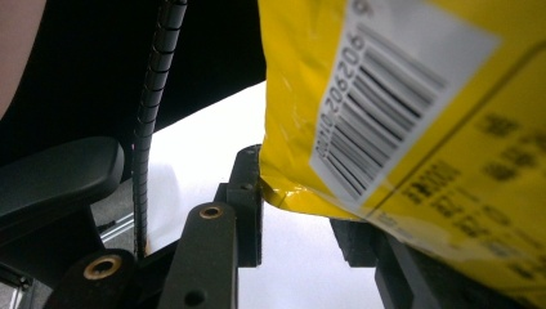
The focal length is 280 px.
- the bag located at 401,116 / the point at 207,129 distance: 334 mm
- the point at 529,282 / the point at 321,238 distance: 171 mm
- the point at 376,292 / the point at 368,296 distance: 6 mm
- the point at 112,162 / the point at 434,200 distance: 257 mm
